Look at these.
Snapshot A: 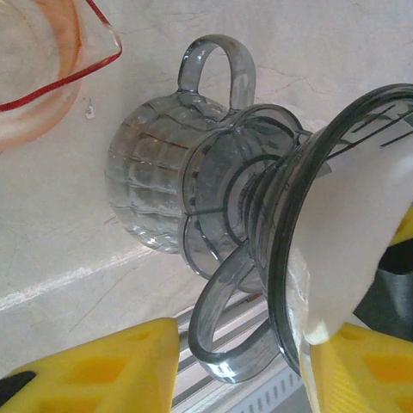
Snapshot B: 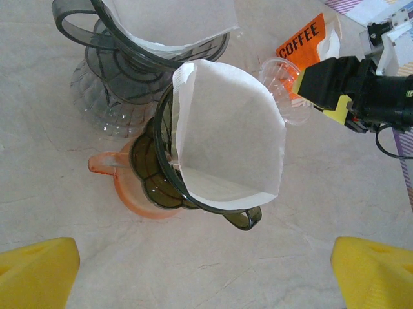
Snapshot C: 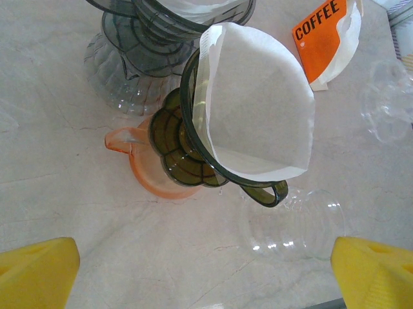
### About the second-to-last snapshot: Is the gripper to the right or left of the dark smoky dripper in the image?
right

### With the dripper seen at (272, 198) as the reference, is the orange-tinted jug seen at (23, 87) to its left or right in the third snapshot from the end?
left

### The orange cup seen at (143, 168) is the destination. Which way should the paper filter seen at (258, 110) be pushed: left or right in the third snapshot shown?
left

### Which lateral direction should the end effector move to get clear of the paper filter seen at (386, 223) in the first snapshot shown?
left

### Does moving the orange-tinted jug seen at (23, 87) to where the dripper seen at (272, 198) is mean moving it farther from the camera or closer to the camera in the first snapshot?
closer

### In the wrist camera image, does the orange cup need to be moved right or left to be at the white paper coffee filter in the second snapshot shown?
right

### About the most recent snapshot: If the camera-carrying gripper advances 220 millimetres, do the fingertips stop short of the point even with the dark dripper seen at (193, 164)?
No.

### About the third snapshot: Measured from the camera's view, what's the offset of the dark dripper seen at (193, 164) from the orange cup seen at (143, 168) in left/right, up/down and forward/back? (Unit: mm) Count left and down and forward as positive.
[-59, -7, -62]

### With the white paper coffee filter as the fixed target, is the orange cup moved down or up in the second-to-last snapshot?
up

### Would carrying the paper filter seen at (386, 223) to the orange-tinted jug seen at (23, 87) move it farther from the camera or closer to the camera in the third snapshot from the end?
farther

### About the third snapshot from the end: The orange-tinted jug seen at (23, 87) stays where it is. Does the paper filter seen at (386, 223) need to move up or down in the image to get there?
up

